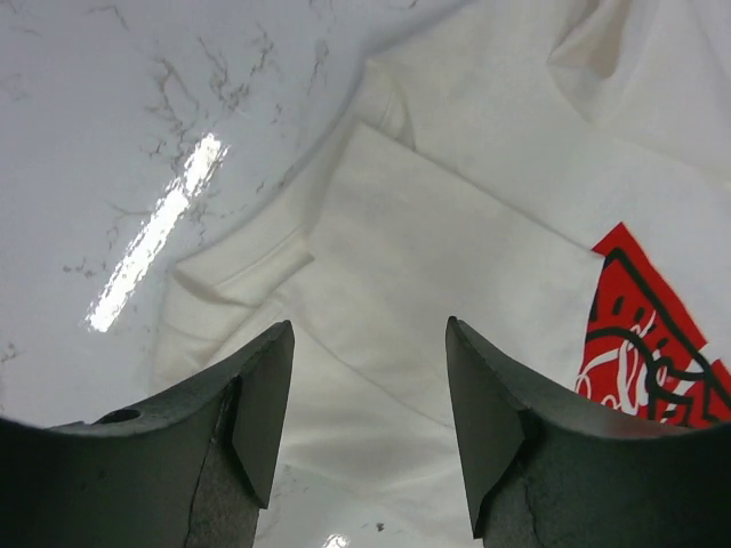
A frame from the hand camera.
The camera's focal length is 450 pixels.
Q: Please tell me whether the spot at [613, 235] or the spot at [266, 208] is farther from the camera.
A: the spot at [613, 235]
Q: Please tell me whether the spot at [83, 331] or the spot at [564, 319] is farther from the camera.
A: the spot at [564, 319]
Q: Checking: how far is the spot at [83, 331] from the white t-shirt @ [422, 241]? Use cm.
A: 18.8 cm
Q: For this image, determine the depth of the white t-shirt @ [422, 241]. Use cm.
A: 25.5 cm
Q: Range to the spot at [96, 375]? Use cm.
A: 24.1 cm
